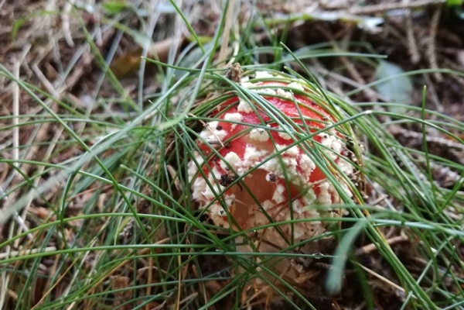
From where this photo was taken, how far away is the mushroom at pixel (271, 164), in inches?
7.3
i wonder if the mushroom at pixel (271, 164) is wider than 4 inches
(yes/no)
no
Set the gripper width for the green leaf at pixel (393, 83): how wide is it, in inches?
0.6
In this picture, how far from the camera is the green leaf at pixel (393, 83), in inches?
11.5
